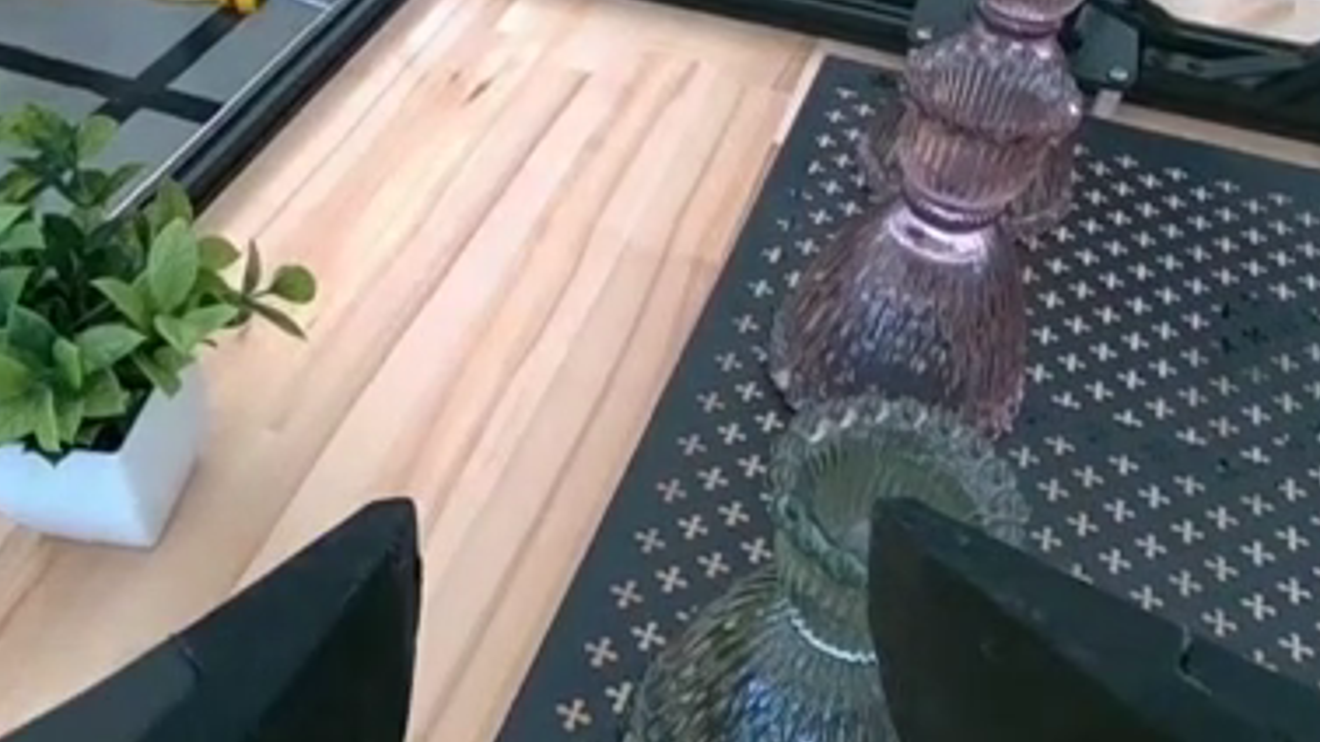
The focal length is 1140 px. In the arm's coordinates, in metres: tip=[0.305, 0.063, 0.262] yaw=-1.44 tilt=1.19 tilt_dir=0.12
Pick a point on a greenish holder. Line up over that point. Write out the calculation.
Greenish holder: at (800, 684)
Spot straight below the gripper: below the image
Offset right in the image ~ 0.038 m
Offset up in the image ~ 0.044 m
Image right, in the arm's axes = (cos(yaw), sin(yaw)) = (cos(-1.44), sin(-1.44)) = (0.130, -0.991)
Image up, in the arm's axes = (-sin(yaw), cos(yaw)) = (0.991, 0.130)
Move = offset right * image right + offset up * image up = 0.038 * (0.130, -0.991) + 0.044 * (0.991, 0.130) = (0.049, -0.032) m
New position = tip + move = (0.305, 0.063) + (0.049, -0.032) = (0.354, 0.031) m
Distance to move = sqrt(0.049**2 + (-0.032)**2) = 0.059 m
Lined up already (within 0.02 m)? 0.059 >= 0.02, so no
